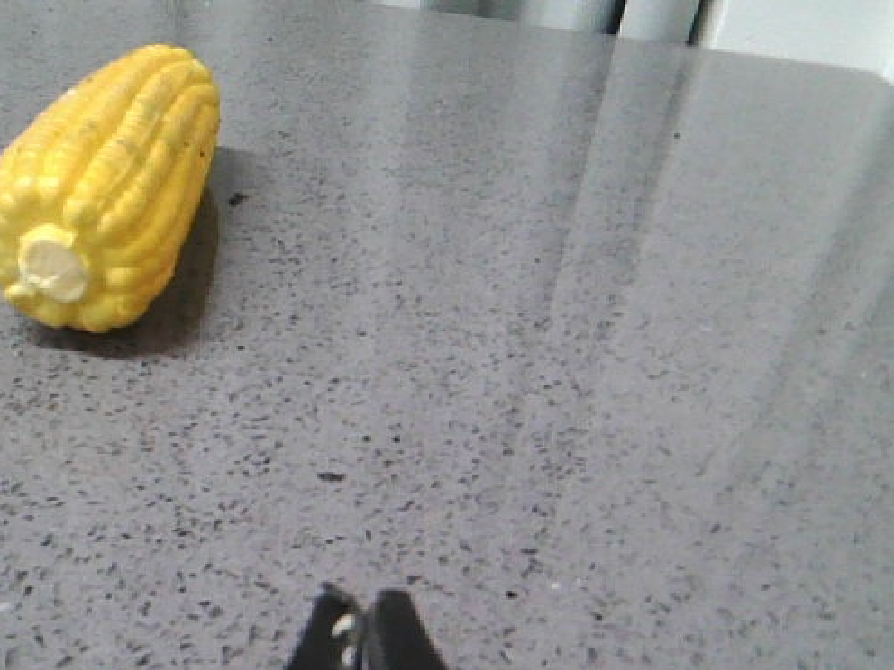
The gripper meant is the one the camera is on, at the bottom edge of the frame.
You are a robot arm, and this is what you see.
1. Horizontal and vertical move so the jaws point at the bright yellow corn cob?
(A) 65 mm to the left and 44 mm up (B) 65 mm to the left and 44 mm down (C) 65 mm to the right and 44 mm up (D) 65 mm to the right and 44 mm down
(A)
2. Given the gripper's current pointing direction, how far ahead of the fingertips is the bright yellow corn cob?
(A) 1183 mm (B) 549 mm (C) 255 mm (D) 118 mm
(D)
